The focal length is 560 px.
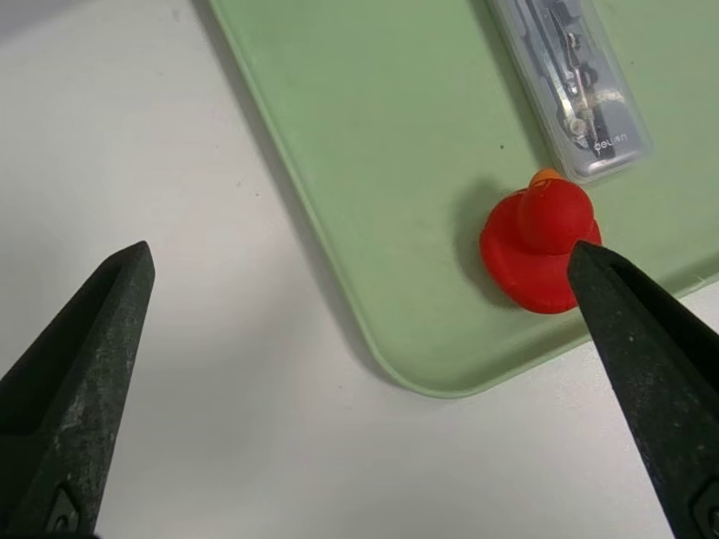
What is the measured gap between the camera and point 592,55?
0.803 ft

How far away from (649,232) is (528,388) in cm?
8.4

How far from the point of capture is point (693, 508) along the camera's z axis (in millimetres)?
85

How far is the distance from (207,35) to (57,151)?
8.4 centimetres

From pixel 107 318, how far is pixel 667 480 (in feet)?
0.307

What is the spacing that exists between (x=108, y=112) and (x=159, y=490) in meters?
0.164

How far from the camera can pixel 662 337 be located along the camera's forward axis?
0.093 metres

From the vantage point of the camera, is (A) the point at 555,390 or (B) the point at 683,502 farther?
(A) the point at 555,390

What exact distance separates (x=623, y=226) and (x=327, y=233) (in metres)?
0.126

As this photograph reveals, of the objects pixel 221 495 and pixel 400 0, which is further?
pixel 400 0

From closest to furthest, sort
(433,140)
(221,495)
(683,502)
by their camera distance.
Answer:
1. (683,502)
2. (221,495)
3. (433,140)

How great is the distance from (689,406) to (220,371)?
0.183 metres

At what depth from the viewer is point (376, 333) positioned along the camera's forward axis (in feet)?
0.779

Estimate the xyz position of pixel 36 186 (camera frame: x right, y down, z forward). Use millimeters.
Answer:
(-141, -36, 233)

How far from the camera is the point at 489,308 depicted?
24.2 centimetres

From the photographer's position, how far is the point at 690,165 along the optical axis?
252mm

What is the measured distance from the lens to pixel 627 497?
239 mm

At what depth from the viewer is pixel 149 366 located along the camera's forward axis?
0.229 metres

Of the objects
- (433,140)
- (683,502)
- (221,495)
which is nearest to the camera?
(683,502)

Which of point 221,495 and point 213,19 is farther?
point 213,19

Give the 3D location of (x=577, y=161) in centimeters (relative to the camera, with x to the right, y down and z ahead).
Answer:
(8.8, -4.4, 23.6)

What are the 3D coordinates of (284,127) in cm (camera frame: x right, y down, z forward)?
(-3.3, -6.2, 24.3)

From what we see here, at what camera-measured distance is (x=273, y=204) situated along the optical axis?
0.240 m
